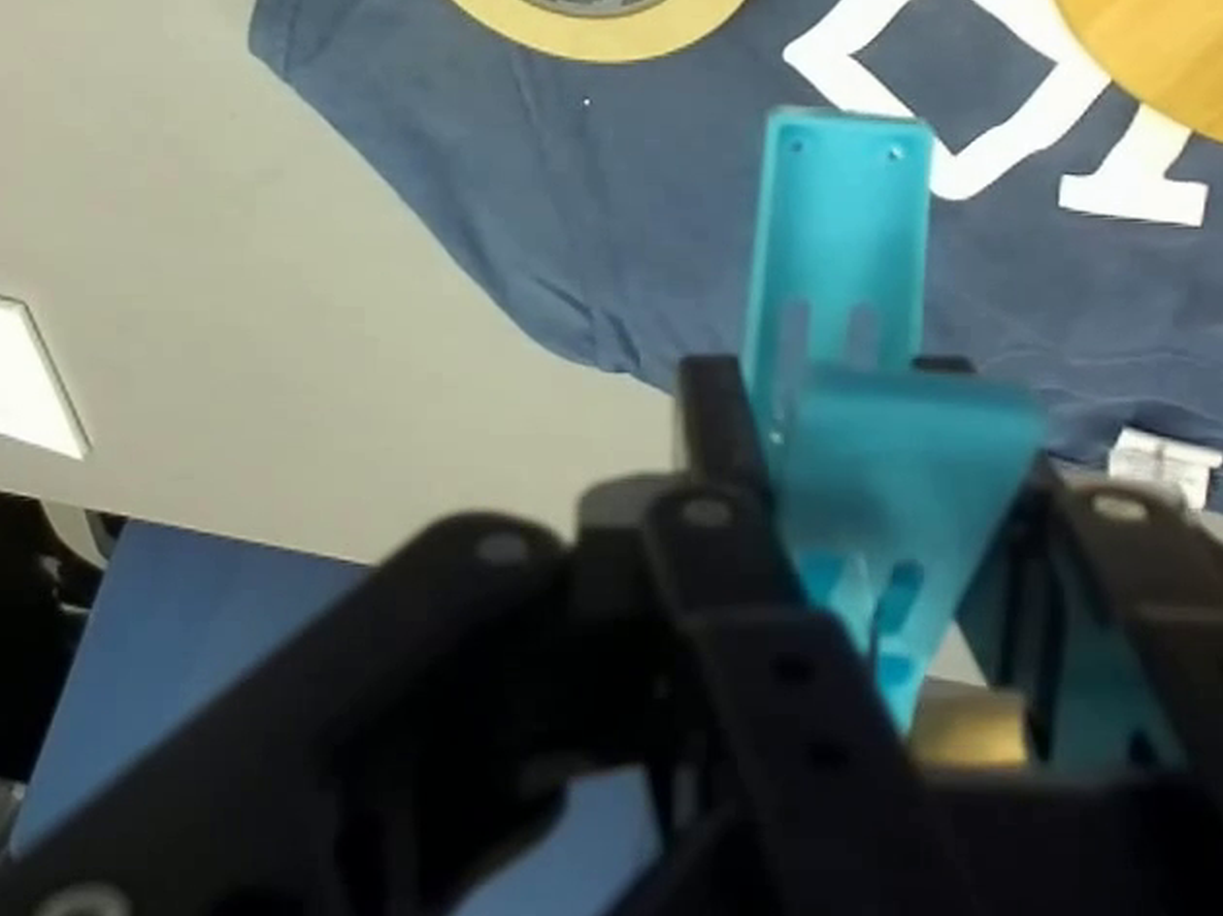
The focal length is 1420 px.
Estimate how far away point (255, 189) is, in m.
0.59
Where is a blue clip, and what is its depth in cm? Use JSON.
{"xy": [901, 445], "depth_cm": 14.3}
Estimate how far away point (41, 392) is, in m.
0.78
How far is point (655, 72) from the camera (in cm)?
46.1
